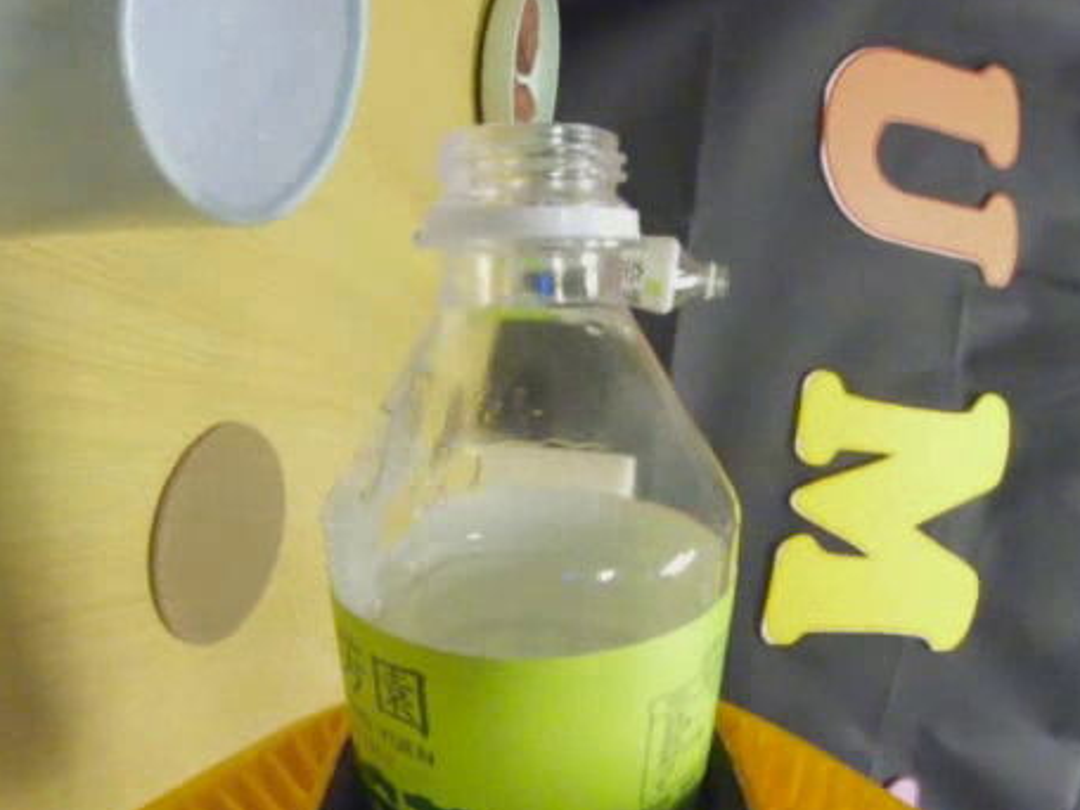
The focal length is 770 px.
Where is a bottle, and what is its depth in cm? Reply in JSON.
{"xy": [529, 512], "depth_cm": 10.0}
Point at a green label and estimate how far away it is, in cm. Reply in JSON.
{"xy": [529, 754], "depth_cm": 9.6}
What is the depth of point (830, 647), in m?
0.804
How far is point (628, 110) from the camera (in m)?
0.799
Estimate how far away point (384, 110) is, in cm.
46.8
